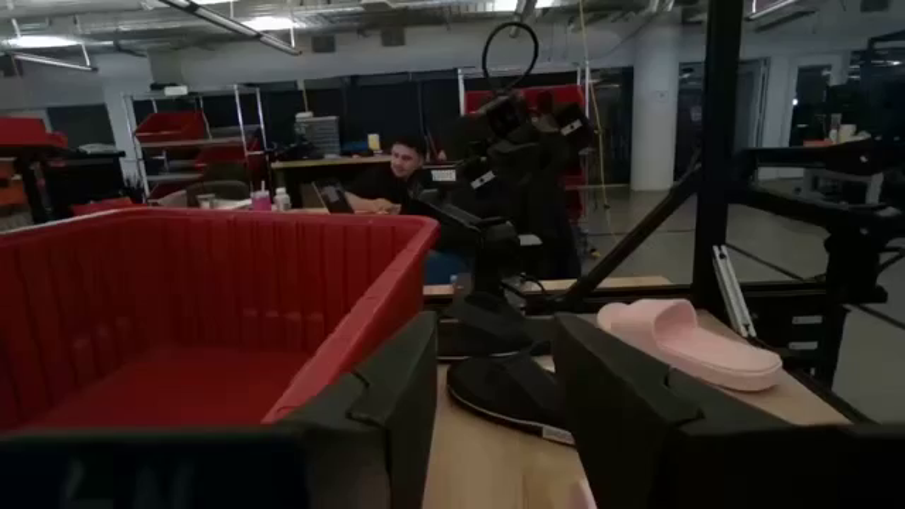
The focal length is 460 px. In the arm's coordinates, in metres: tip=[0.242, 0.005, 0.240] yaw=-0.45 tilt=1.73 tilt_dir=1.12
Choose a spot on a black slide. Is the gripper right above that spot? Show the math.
Black slide: at (504, 389)
Where the gripper would land: below the picture
Gap right in the picture ≈ 0.036 m
Gap up in the picture ≈ 0.387 m
Picture right, in the arm's axes = (cos(yaw), sin(yaw)) = (cos(-0.45), sin(-0.45)) = (0.900, -0.435)
Picture up, in the arm's axes = (-sin(yaw), cos(yaw)) = (0.435, 0.900)
Move = gap right × picture right + gap up × picture up = 0.036 × (0.900, -0.435) + 0.387 × (0.435, 0.900) = (0.201, 0.333) m
Goal = tip + move = (0.242, 0.005) + (0.201, 0.333) = (0.443, 0.338) m
Distance to move = √(0.201² + 0.333²) = 0.389 m
Lined up (within 0.02 m)? 0.389 ≥ 0.02, so no
